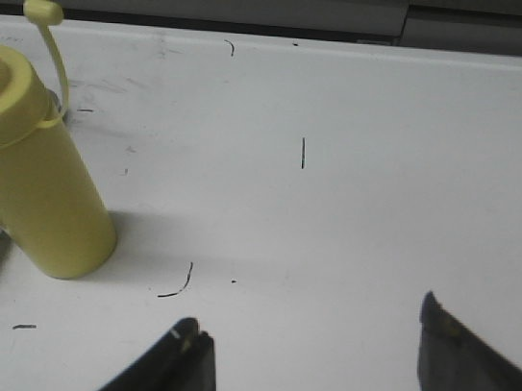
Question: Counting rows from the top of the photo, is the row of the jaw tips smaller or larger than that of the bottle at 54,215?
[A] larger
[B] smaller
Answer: A

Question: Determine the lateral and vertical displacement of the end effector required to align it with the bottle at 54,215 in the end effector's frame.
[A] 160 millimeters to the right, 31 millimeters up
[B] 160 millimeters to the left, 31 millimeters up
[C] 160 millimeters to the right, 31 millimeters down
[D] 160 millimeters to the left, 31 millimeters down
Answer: D

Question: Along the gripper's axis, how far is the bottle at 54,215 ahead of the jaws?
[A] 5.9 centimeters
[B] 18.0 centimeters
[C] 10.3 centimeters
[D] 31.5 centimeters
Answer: B

